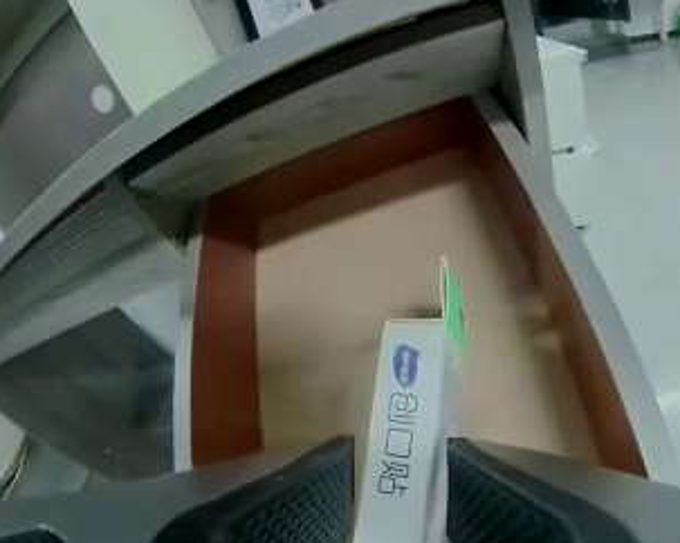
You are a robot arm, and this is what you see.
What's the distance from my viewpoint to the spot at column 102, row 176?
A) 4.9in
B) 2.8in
A) 4.9in
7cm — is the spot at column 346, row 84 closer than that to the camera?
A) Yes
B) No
B) No
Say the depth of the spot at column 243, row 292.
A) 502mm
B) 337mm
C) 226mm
C) 226mm
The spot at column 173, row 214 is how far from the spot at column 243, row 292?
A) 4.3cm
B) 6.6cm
B) 6.6cm
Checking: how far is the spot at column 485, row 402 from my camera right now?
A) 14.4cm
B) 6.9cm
A) 14.4cm
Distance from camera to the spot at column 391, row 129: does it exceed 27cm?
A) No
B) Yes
A) No
